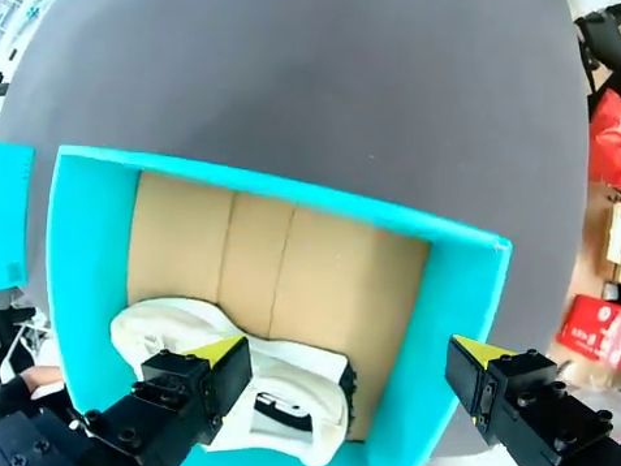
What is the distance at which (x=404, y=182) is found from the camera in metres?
0.272

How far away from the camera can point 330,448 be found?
0.600 ft

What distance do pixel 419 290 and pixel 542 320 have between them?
0.201 m

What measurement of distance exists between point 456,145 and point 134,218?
397mm

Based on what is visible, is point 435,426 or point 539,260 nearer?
point 435,426

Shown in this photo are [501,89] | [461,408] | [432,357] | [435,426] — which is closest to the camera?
[435,426]

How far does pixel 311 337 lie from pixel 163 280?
19.2 cm

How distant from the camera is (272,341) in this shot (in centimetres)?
28.3

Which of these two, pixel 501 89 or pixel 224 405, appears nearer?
pixel 224 405

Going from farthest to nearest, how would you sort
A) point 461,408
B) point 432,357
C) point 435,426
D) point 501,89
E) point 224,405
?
point 461,408 > point 501,89 > point 432,357 > point 435,426 > point 224,405

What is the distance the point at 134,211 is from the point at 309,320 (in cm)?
25.6

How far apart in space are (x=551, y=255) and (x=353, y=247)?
26.4 cm

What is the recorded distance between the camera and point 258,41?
282mm

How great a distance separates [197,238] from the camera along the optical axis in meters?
0.293

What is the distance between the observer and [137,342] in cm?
23.9

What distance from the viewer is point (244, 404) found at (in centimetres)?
19.7

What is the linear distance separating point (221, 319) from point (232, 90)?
260 mm

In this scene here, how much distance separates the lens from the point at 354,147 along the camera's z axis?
0.276 metres

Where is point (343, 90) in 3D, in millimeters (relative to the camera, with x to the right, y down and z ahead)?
(32, -157, 274)

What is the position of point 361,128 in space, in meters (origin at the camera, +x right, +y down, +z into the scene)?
(0.051, -0.112, 0.274)

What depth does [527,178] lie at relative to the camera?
0.831 feet

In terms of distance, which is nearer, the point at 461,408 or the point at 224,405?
the point at 224,405

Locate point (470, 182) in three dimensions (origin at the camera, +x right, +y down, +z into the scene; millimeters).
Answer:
(175, -57, 263)
